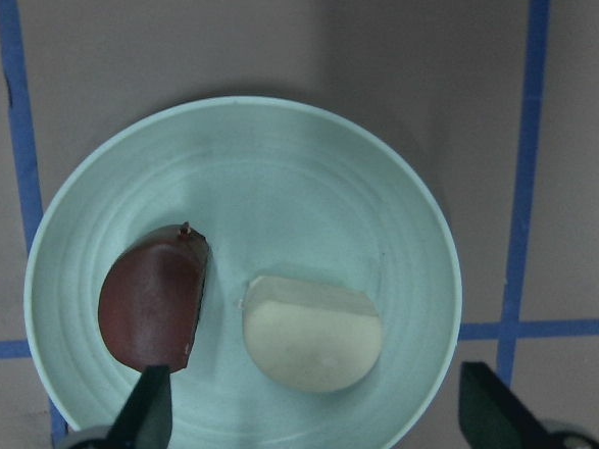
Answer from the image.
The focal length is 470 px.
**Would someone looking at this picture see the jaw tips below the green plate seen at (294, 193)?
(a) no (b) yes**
(b) yes

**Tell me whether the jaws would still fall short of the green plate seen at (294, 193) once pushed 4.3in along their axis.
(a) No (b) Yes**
(a) No

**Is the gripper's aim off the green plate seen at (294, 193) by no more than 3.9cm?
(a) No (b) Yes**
(a) No

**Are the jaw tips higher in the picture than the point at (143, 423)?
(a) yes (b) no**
(a) yes

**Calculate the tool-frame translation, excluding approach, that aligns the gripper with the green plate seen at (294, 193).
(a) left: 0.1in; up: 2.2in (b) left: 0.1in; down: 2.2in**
(a) left: 0.1in; up: 2.2in

